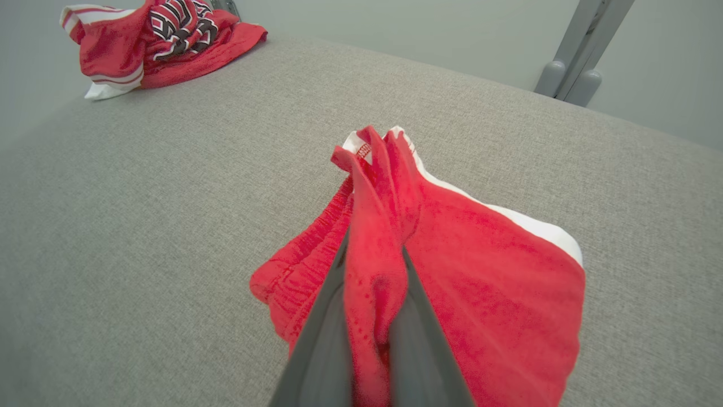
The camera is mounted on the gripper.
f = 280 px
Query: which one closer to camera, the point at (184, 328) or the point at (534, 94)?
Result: The point at (184, 328)
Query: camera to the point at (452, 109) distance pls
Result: Around 0.285m
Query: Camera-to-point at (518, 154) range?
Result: Around 0.243m
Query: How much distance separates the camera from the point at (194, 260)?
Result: Around 0.209m
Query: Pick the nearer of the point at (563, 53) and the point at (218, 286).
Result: The point at (218, 286)
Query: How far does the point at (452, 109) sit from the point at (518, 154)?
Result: Around 0.081m
